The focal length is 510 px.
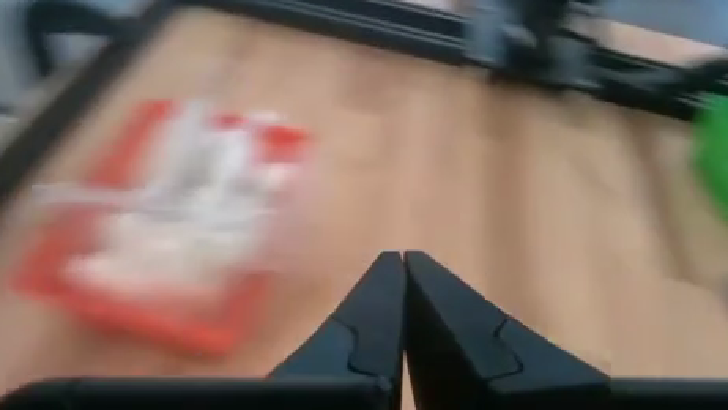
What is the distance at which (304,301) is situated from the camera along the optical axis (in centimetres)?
31.7

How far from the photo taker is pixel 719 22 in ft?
7.72

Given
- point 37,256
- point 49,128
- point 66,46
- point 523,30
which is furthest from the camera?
point 523,30

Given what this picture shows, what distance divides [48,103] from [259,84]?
163 mm

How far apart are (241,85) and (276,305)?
216 mm

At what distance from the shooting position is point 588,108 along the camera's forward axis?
0.50 m

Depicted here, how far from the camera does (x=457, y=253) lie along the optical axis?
0.36 metres

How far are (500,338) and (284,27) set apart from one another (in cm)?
49.6

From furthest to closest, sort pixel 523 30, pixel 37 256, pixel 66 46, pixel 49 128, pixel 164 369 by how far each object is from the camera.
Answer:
pixel 523 30 > pixel 66 46 > pixel 49 128 > pixel 37 256 > pixel 164 369

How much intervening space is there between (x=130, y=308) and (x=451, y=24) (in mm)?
422

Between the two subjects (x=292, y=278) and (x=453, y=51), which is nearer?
(x=292, y=278)

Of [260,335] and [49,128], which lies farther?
[49,128]

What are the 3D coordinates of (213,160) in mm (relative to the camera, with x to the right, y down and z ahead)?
(-89, -27, 302)

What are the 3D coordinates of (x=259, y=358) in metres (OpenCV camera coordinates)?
(-0.059, 0.086, 0.289)

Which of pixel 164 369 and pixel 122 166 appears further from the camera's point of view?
pixel 122 166

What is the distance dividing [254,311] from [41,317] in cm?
11.6

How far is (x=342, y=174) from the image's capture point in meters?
0.39

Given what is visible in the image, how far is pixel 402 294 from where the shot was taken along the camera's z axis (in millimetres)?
83

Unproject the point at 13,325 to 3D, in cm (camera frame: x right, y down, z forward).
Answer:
(-19.2, 6.6, 27.9)

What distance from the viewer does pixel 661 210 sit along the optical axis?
41.8 cm

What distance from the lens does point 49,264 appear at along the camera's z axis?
30.5 centimetres

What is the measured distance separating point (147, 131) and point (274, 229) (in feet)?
0.44

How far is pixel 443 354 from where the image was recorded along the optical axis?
74mm
